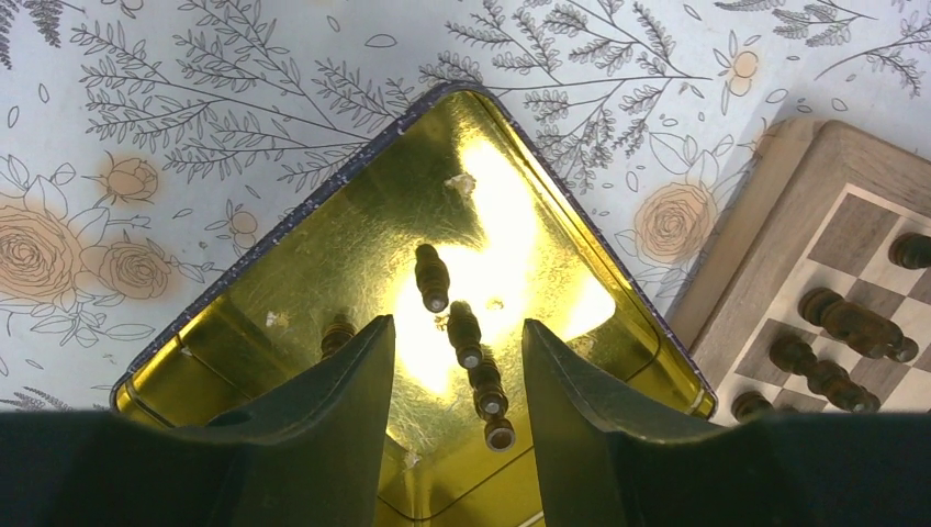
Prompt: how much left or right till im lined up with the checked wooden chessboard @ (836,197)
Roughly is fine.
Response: Right 16 cm

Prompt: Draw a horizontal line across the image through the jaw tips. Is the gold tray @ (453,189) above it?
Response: Yes

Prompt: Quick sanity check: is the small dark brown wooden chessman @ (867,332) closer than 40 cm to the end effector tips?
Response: Yes

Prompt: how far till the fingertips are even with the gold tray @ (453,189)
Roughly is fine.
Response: 7 cm

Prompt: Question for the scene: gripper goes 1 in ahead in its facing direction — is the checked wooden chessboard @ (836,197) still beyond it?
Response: Yes

